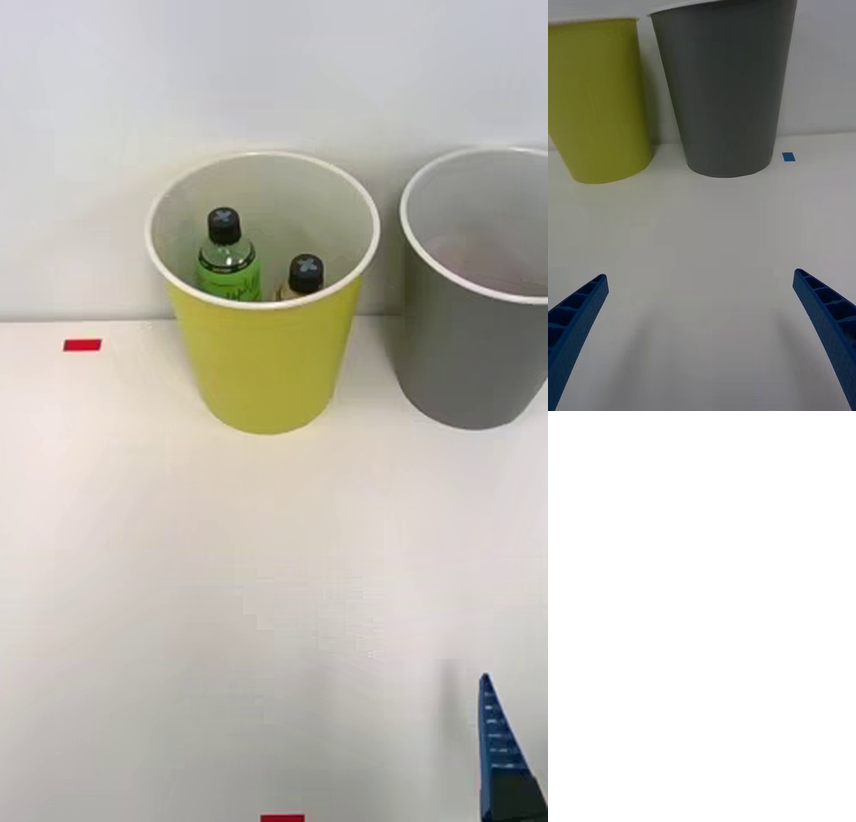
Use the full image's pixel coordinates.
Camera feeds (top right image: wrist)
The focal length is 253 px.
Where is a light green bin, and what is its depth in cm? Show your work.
Position in the image: (600, 96)
Edge pixels: (588, 21), (603, 183)
Size in the image = sqrt((603 - 588)**2 + (183 - 21)**2) = 163 px
Real size ~ 23.0 cm
Distance from the camera = focal length * real size / size in the image = 253 * 23.0 / 163 = 35.7 cm
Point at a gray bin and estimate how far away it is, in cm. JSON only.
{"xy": [724, 89], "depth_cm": 32.4}
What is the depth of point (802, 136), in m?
0.527
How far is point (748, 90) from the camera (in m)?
0.328
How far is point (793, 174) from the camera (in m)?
0.399
